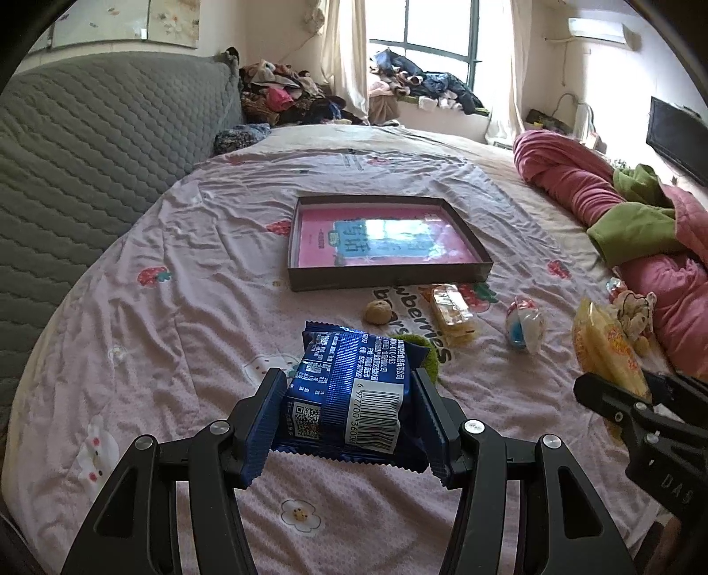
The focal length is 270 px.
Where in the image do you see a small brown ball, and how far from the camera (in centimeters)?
(379, 312), 31.6 centimeters

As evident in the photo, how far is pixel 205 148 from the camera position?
2.991 feet

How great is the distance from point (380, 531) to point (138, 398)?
26.8 cm

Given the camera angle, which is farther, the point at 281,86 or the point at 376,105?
the point at 376,105

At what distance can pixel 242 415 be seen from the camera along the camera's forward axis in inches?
3.23

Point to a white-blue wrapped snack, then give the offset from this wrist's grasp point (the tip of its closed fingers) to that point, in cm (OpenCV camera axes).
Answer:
[525, 327], offset (19.2, -0.8, 12.4)

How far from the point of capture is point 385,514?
162 mm

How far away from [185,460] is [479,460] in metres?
0.085

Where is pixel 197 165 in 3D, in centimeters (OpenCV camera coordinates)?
(-54.7, -49.6, 77.9)

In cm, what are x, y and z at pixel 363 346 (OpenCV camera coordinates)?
(0.7, 2.0, 12.8)

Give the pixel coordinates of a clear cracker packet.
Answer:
[452,310]

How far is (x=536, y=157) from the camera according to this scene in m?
0.706

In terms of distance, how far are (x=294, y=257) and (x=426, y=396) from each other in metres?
0.331

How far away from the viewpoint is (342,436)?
10.1cm

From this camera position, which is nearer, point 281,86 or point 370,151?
point 370,151

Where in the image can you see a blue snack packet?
(354, 389)

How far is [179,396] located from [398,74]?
3100 millimetres

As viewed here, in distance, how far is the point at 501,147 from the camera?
2.130 metres

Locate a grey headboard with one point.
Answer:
(89,155)

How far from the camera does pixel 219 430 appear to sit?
7.1cm

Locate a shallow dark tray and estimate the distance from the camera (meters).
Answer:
(390, 277), 0.366 meters

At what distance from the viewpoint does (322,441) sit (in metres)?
0.102

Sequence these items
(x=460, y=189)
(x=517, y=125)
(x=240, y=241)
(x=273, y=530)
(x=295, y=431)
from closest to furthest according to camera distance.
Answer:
(x=295, y=431), (x=273, y=530), (x=240, y=241), (x=460, y=189), (x=517, y=125)
